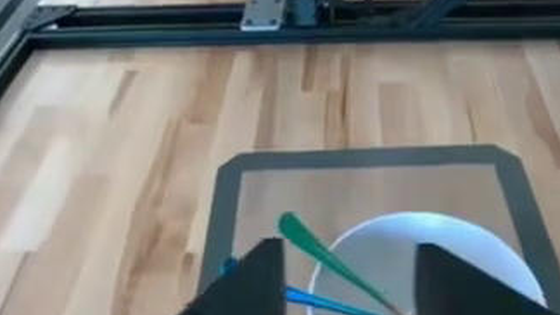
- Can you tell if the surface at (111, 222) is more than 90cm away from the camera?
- no
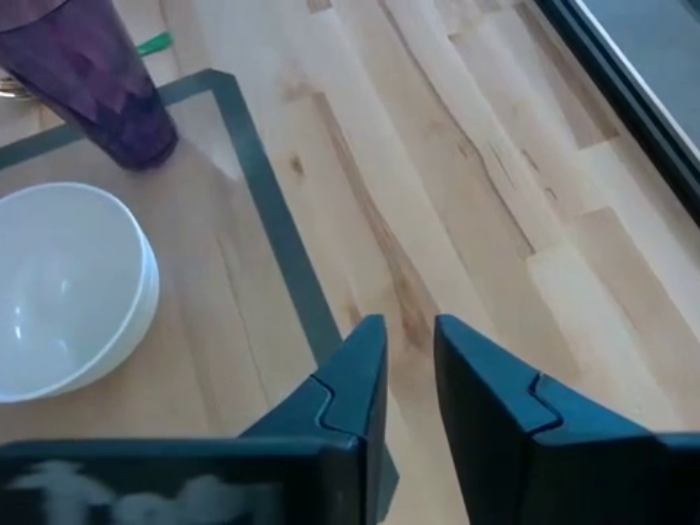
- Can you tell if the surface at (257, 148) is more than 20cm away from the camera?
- yes
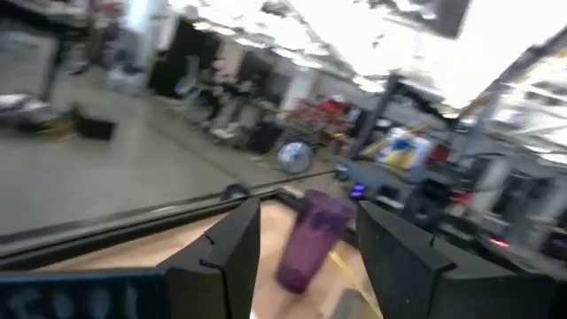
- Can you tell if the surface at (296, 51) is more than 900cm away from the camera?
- no
